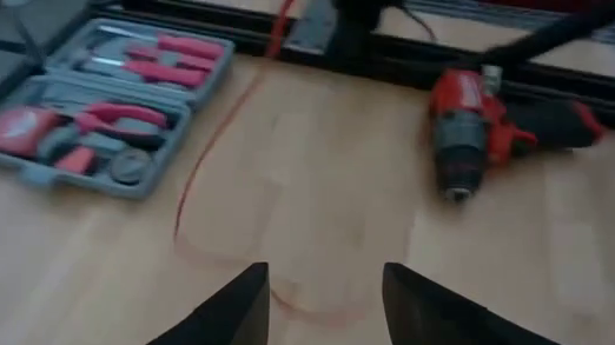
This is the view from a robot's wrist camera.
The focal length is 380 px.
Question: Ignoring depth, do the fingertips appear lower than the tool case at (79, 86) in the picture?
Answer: Yes.

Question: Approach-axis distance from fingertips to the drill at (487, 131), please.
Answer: 28.4 cm more.

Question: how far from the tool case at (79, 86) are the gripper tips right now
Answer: 44.6 cm, roughly.

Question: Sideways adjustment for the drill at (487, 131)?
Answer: Approximately 18.1 cm to the right.

